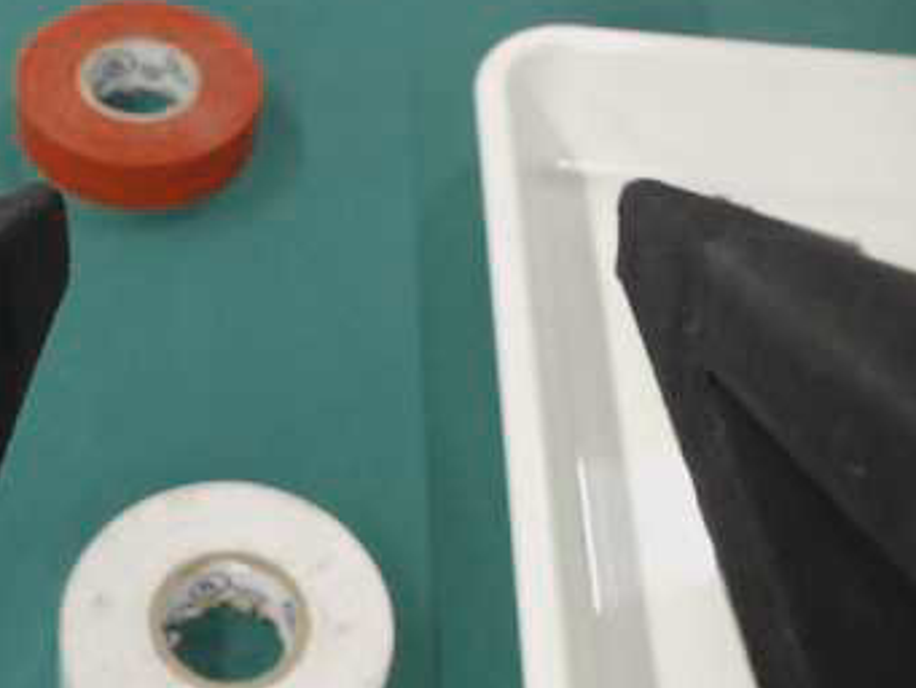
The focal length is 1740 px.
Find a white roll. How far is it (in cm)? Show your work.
Location: (200, 549)
Opposite edges: (62, 610), (390, 605)
Size in pixels = √((390 - 62)² + (610 - 605)²) = 328 px
True size ≈ 7.5 cm
Distance from the camera = focal length × true size / size in pixels = 1740 × 7.5 / 328 = 39.8 cm
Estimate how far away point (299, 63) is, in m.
0.563
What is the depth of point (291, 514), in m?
0.423
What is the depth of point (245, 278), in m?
0.494
